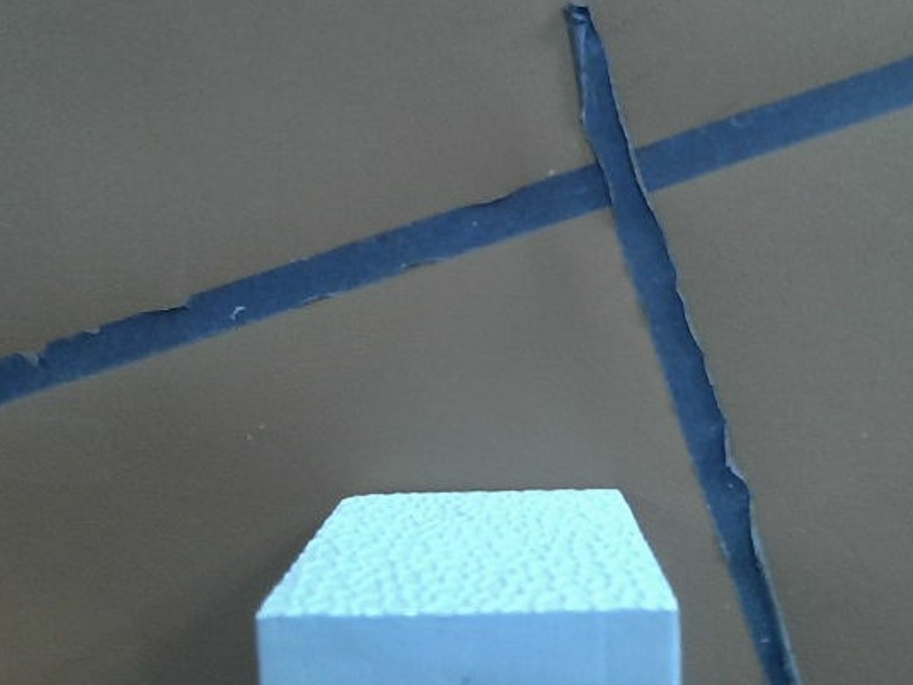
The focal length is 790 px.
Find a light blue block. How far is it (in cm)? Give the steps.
Pixel: (421, 587)
Endpoints: (276, 587), (668, 587)
Span in the image = 668 - 276 = 392 px
True span ≈ 5.9 cm
Depth = focal length × true span / span in the image = 790 × 5.9 / 392 = 11.9 cm
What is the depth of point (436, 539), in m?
0.139
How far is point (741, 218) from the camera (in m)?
0.167
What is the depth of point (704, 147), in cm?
16.7
